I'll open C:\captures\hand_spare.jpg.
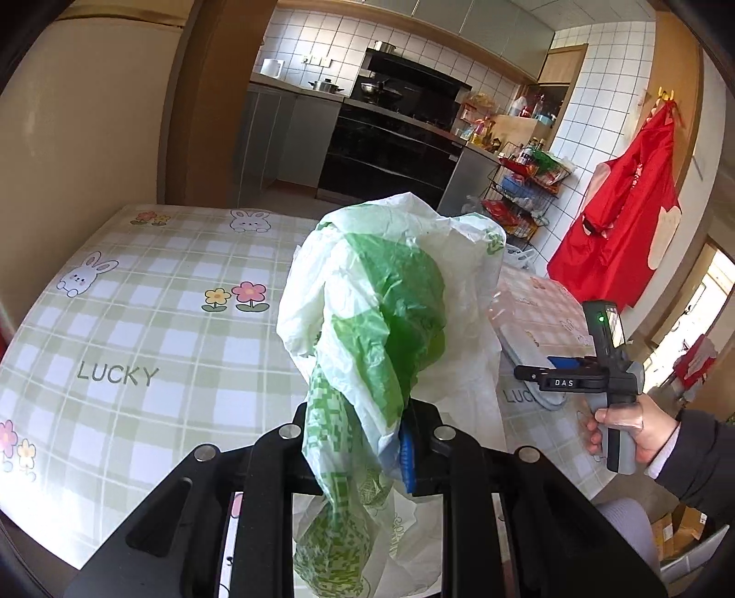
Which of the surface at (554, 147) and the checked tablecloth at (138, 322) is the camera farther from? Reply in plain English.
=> The more distant is the surface at (554, 147).
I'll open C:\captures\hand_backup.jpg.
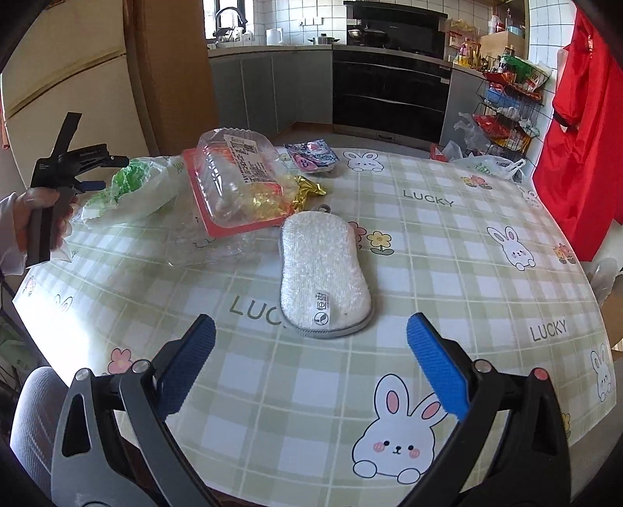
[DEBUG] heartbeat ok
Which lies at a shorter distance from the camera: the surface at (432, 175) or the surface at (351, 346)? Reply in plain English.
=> Closer: the surface at (351, 346)
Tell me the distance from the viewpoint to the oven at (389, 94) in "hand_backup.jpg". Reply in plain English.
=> 1.5 m from the camera.
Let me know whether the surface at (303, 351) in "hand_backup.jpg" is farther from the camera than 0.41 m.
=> No
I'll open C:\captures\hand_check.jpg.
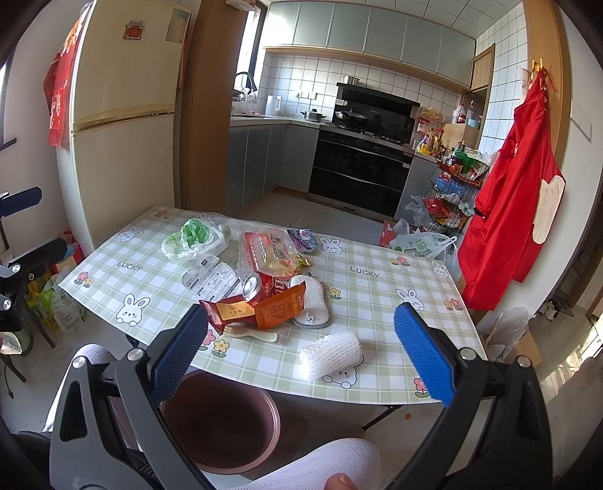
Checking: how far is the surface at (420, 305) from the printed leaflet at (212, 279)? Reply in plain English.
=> 0.6 m
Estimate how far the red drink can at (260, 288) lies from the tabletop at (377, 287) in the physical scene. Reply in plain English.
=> That's roughly 0.4 m.
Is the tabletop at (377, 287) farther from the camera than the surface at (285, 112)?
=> No
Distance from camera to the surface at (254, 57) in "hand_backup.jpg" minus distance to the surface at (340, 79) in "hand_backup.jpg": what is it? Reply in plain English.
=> I'd say -0.5 m.
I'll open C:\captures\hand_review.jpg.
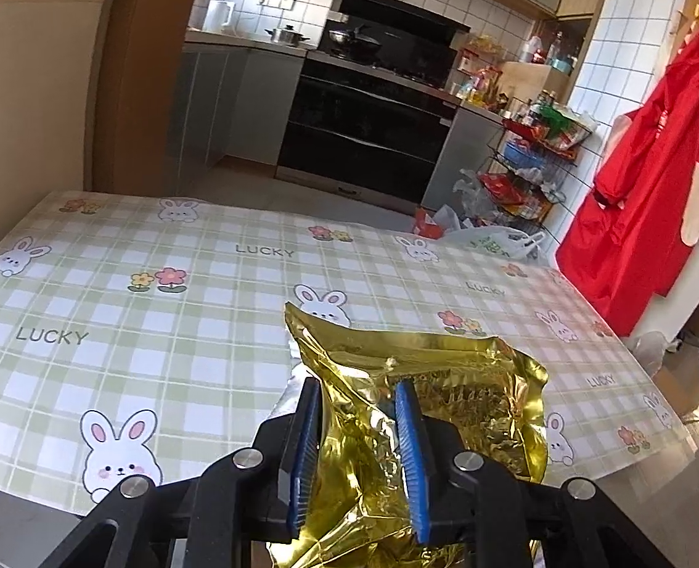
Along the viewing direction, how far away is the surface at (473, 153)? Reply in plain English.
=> Estimated at 2.0 m.
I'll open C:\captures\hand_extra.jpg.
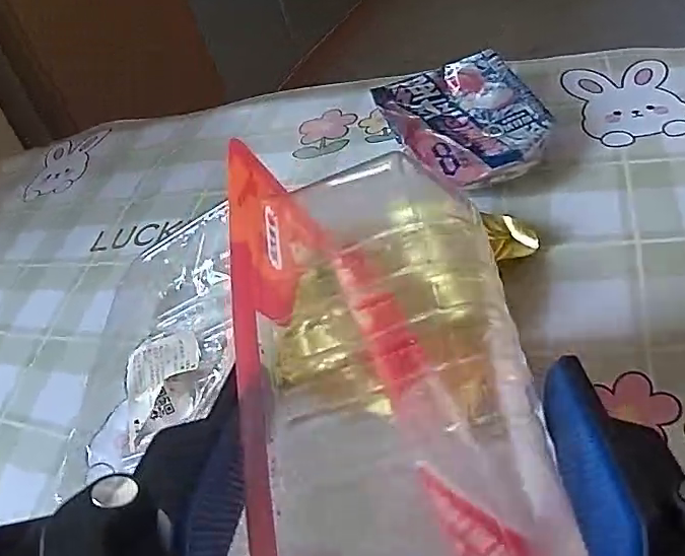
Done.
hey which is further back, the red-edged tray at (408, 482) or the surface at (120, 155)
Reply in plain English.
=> The surface at (120, 155) is the farther one.
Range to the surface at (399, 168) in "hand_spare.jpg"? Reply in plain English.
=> Maybe 1.9 m.
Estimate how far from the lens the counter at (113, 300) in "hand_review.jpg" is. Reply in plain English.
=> Approximately 0.4 m.
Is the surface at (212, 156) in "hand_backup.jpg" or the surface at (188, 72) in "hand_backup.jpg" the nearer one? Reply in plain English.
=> It's the surface at (212, 156) in "hand_backup.jpg".
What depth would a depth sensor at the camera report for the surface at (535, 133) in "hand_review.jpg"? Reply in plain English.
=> About 1.4 m from the camera.
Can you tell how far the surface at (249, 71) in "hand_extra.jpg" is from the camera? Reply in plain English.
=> Roughly 1.3 m.
